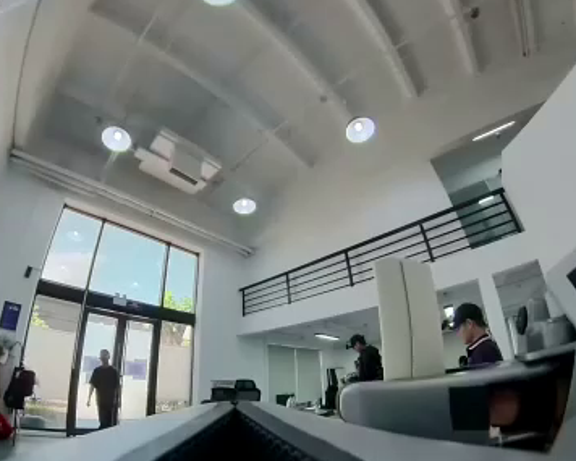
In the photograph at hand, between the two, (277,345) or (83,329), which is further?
(277,345)

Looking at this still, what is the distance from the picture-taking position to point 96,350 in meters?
3.225

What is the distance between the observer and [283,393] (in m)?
6.272

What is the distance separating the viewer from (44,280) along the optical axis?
294.9 centimetres

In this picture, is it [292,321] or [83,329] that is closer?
[83,329]

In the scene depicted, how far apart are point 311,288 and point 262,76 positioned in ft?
14.304

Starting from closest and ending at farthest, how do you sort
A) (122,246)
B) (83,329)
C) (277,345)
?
(83,329) → (122,246) → (277,345)

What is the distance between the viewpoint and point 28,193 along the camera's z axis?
307.9 centimetres

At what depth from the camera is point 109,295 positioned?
12.675 feet

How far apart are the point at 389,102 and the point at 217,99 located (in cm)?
355.6

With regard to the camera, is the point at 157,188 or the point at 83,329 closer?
the point at 83,329

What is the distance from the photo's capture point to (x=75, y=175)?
11.906 ft

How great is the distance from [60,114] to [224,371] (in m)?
6.746

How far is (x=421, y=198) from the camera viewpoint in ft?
15.473

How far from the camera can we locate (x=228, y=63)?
410.5 cm

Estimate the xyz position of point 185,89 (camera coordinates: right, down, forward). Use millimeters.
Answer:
(-1799, -2761, 4222)

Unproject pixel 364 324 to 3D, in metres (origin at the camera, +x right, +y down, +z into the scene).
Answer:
(1.874, 2.130, 5.498)

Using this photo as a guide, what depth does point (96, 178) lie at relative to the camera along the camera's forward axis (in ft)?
13.986

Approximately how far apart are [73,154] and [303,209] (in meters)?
5.480

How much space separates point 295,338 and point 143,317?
455.2 cm

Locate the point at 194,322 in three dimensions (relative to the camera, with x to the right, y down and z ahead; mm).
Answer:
(-2181, 2169, 5208)

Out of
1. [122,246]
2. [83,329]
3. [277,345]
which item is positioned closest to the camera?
[83,329]

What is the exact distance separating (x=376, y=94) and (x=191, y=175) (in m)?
4.109
